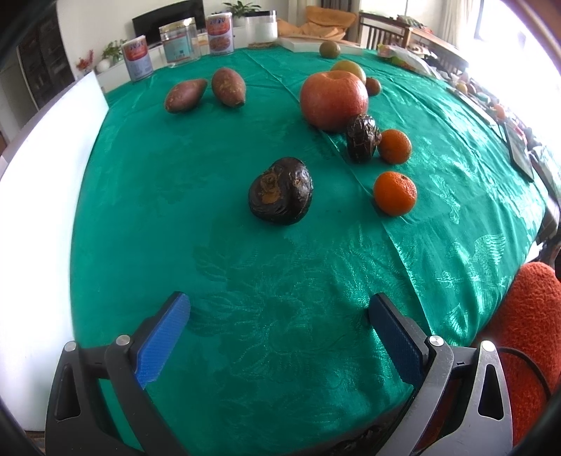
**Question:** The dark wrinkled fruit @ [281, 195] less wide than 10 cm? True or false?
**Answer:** true

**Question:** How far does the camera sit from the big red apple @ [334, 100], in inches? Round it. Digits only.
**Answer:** 6

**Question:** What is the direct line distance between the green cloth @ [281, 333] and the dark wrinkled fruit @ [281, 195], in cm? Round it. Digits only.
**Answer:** 8

